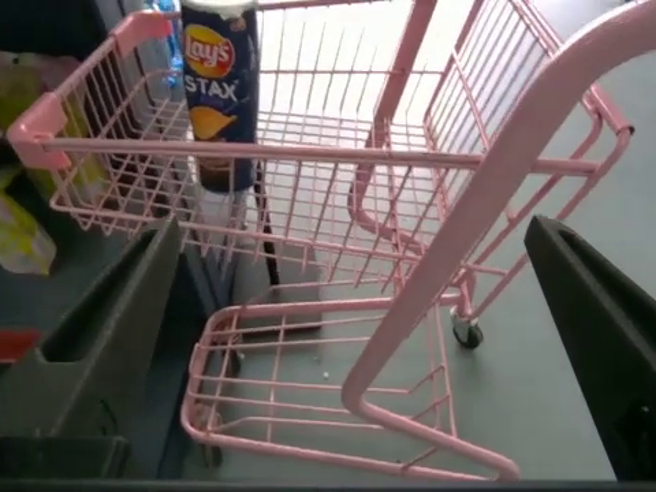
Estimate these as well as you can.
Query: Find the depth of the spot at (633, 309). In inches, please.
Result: About 3.6 in from the camera.
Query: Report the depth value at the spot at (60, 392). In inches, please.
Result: Depth: 2.8 in.
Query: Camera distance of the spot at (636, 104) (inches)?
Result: The spot at (636, 104) sits about 73.5 in away.
